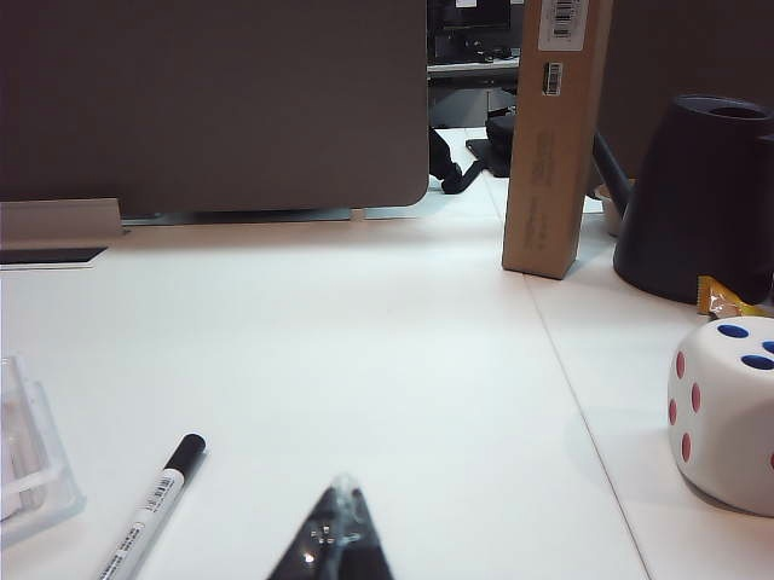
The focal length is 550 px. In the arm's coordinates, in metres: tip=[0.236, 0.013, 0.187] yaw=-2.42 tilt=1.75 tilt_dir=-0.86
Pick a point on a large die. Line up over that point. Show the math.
Large die: at (726, 405)
Where the gripper would land: below the picture
Error right in the picture ≈ 0.171 m
Error up in the picture ≈ 0.170 m
Picture right, in the arm's axes = (cos(yaw), sin(yaw)) = (cos(-2.42), sin(-2.42)) = (-0.751, -0.661)
Picture up, in the arm's axes = (-sin(yaw), cos(yaw)) = (0.661, -0.751)
Move = error right · picture right + error up · picture up = 0.171 · (-0.751, -0.661) + 0.170 · (0.661, -0.751) = (-0.016, -0.241) m
Goal = tip + move = (0.236, 0.013) + (-0.016, -0.241) = (0.220, -0.228) m
Distance to move = √((-0.016)² + (-0.241)²) = 0.242 m
Already lined up (within 0.02 m)? 0.242 ≥ 0.02, so no
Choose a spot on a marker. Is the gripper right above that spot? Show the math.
Marker: at (151, 509)
Where the gripper would land: below the picture
Error right in the picture ≈ -0.138 m
Error up in the picture ≈ 0.167 m
Picture right, in the arm's axes = (cos(yaw), sin(yaw)) = (cos(-2.42), sin(-2.42)) = (-0.751, -0.661)
Picture up, in the arm's axes = (-sin(yaw), cos(yaw)) = (0.661, -0.751)
Move = error right · picture right + error up · picture up = -0.138 · (-0.751, -0.661) + 0.167 · (0.661, -0.751) = (0.214, -0.034) m
Goal = tip + move = (0.236, 0.013) + (0.214, -0.034) = (0.450, -0.021) m
Distance to move = √(0.214² + (-0.034)²) = 0.217 m
Lined up (within 0.02 m)? 0.217 ≥ 0.02, so no
